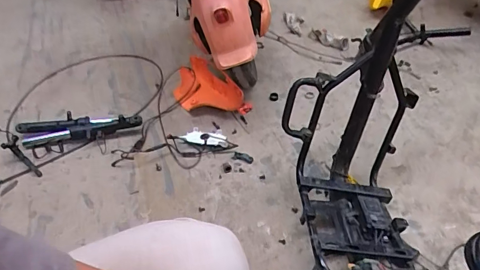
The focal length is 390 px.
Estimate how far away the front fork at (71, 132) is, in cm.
118.4
